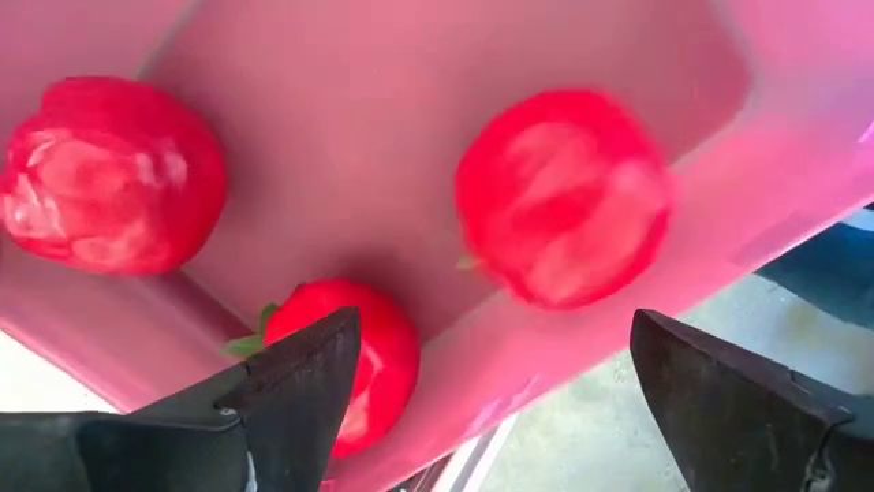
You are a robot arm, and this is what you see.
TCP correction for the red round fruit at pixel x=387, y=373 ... left by 32mm and down by 52mm
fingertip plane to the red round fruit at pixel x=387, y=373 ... 54mm
